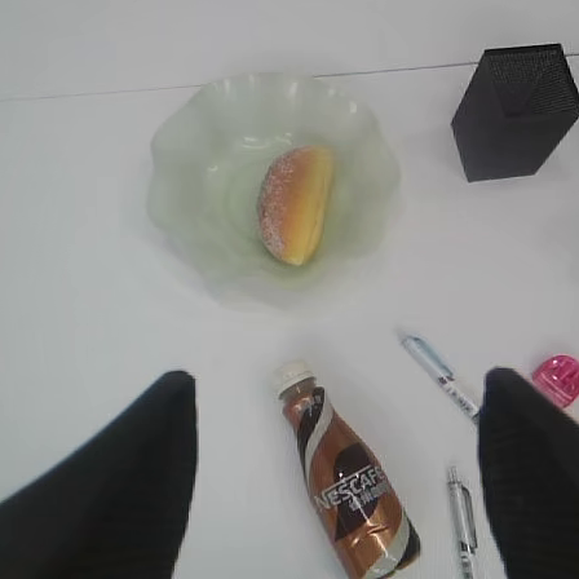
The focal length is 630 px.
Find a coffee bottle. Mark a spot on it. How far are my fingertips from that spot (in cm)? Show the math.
Where the fingertips would meet: at (339, 415), depth ≈ 12.0 cm
Coffee bottle: at (345, 489), depth ≈ 45.2 cm
Ahead = object depth - fingertip depth = 45.2 - 12.0 = 33.2 cm
Right of the fingertips ≈ 1.1 cm
Down from the fingertips ≈ 13.9 cm
Distance = √(ahead² + right² + down²) = √(33.2² + 1.1² + 13.9²) = 36.0 cm
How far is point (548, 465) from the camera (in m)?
0.087
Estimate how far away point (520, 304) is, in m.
0.582
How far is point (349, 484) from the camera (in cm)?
45.4
